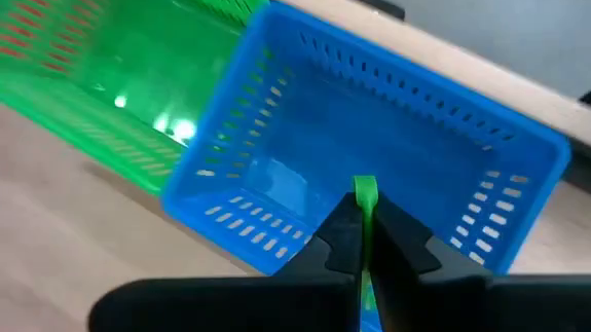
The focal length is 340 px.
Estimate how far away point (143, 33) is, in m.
0.229
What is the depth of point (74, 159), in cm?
23.4
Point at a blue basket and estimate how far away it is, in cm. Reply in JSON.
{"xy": [309, 184], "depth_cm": 20.5}
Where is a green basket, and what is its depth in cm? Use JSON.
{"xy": [135, 118], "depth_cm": 22.4}
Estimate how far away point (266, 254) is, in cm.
15.7
